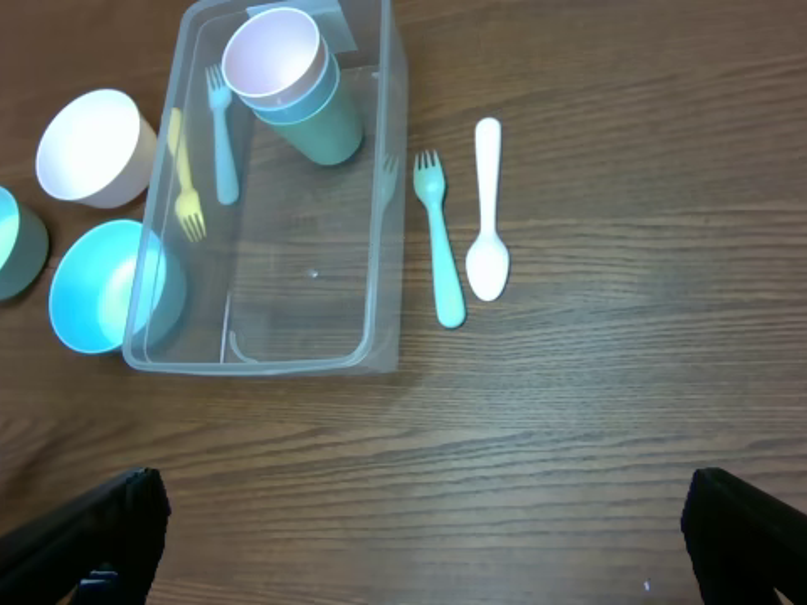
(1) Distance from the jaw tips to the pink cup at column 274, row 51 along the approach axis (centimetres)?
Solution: 36.1
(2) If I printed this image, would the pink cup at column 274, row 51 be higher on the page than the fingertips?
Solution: yes
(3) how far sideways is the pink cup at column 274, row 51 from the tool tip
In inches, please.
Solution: left by 4.2
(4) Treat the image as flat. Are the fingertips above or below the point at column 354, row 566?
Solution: above
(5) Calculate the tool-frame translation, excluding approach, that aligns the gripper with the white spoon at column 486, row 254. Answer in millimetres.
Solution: right by 52; down by 73
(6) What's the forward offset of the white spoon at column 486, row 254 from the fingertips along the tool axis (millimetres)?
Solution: 332
